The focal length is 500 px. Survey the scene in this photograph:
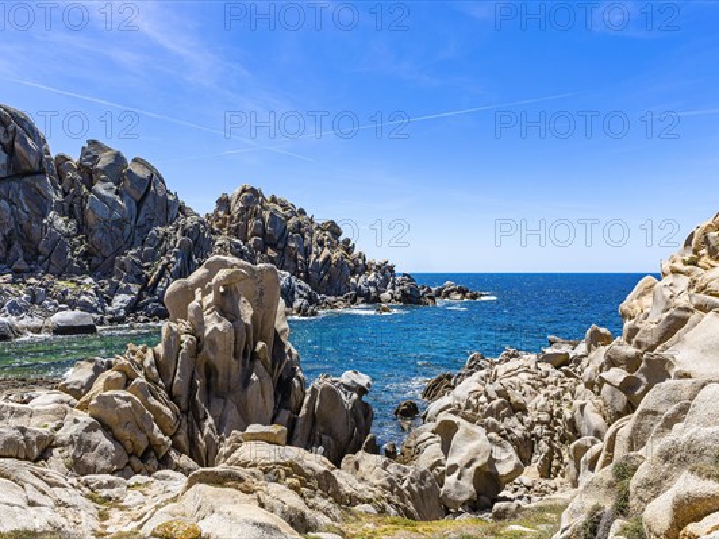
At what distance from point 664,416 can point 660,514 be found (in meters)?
4.73

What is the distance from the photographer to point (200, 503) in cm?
1287

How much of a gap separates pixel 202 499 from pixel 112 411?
35.0 ft

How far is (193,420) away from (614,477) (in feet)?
69.1

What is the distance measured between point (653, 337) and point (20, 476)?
82.3 ft

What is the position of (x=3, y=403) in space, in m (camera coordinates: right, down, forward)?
(-15.11, 5.69, 21.15)

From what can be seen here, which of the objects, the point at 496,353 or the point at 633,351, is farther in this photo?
the point at 496,353

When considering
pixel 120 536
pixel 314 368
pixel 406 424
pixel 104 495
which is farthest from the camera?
pixel 314 368

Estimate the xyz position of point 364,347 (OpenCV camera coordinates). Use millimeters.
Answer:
(731, 12517, 79623)

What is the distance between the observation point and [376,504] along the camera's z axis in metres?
19.5

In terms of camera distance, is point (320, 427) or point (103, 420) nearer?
point (103, 420)

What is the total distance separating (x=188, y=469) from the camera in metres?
23.3

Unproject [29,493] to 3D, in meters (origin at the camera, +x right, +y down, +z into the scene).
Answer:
(-9.21, 6.26, 13.89)

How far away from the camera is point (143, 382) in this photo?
2409cm

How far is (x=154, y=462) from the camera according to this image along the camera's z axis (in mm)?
22209

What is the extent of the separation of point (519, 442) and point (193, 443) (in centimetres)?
1959

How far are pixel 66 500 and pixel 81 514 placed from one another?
856 millimetres

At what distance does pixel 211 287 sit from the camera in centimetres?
3140

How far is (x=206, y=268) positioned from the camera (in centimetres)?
3291

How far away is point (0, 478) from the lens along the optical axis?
1389cm

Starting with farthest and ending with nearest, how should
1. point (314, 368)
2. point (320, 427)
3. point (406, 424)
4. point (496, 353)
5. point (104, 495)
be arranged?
point (496, 353) → point (314, 368) → point (406, 424) → point (320, 427) → point (104, 495)

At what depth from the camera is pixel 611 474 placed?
11366mm

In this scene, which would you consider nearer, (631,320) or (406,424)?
(631,320)
